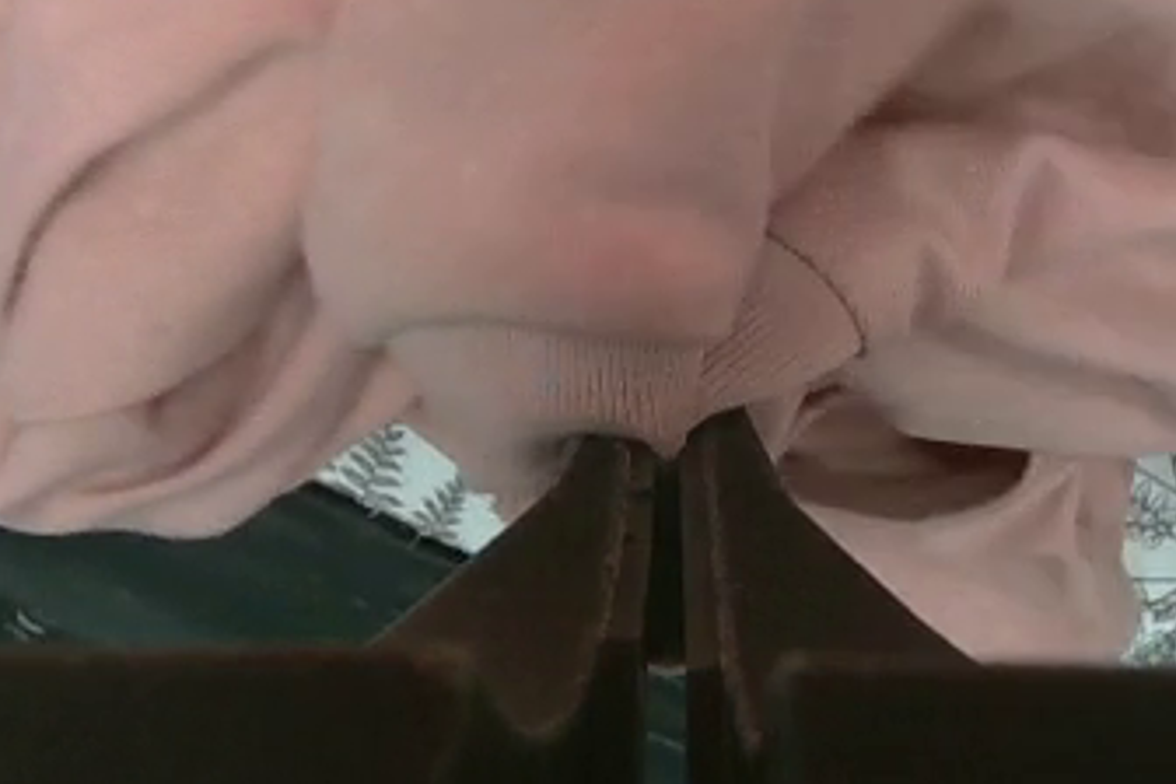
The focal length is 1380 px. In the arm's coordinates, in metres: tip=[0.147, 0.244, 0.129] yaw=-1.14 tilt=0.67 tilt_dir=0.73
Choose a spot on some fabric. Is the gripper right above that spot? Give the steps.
Fabric: pixel (442, 26)
Going straight down, the gripper lands at: (823, 201)
Offset right in the picture ≈ -0.021 m
Offset up in the picture ≈ 0.043 m
Picture right, in the arm's axes = (cos(yaw), sin(yaw)) = (cos(-1.14), sin(-1.14)) = (0.418, -0.909)
Picture up, in the arm's axes = (-sin(yaw), cos(yaw)) = (0.909, 0.418)
Move = offset right × picture right + offset up × picture up = -0.021 × (0.418, -0.909) + 0.043 × (0.909, 0.418) = (0.030, 0.037) m
Target = tip + move = (0.147, 0.244) + (0.030, 0.037) = (0.177, 0.281) m
Distance to move = √(0.030² + 0.037²) = 0.048 m
Lined up (within 0.02 m)? 0.048 ≥ 0.02, so no
